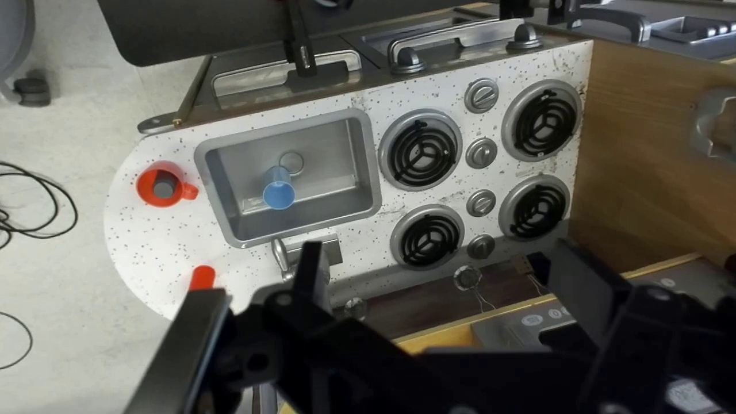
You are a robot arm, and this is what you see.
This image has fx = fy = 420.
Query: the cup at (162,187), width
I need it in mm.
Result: roughly 60 mm
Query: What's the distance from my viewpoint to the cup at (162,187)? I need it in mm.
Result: roughly 528 mm
